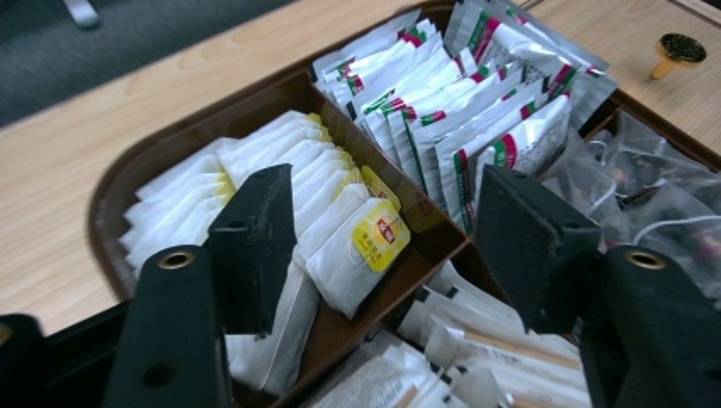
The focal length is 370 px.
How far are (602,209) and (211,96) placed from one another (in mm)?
256

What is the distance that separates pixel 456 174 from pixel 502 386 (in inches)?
3.83

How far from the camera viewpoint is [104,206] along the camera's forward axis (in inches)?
6.11

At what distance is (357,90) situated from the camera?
19.8 cm

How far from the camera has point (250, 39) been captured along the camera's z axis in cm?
30.1

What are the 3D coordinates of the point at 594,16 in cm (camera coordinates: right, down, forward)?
(21.5, -17.3, 33.6)

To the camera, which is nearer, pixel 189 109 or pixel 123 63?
pixel 189 109

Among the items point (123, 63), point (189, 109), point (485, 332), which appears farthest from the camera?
point (123, 63)

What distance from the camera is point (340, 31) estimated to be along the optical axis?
12.30 inches

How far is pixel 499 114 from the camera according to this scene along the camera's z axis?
189 millimetres

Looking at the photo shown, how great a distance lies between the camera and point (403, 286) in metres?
0.196

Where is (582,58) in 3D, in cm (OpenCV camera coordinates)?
(11.7, -7.7, 19.3)

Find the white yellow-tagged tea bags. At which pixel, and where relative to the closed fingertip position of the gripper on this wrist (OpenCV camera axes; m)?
(356,247), offset (-0.007, 0.026, 0.075)

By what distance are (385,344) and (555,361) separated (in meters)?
0.067

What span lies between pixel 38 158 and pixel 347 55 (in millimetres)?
208

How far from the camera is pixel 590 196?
6.85 inches

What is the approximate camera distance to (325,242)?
178mm

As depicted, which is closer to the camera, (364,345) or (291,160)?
(364,345)

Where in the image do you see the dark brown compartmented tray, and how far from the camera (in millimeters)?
[107,191], 159 millimeters
